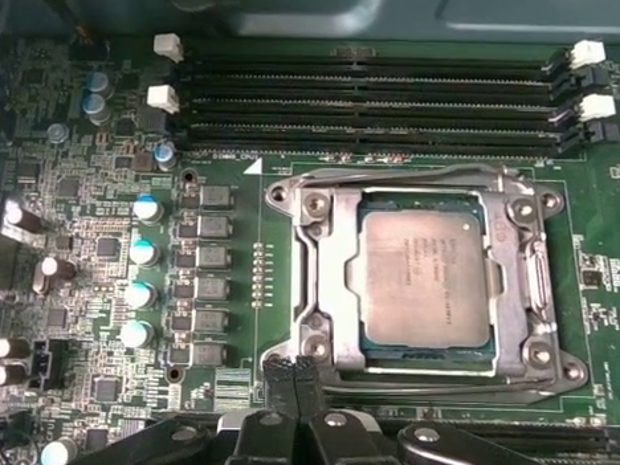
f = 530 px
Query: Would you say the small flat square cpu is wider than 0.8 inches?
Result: yes
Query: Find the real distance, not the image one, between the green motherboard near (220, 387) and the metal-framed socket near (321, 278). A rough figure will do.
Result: The distance is about 2 inches.
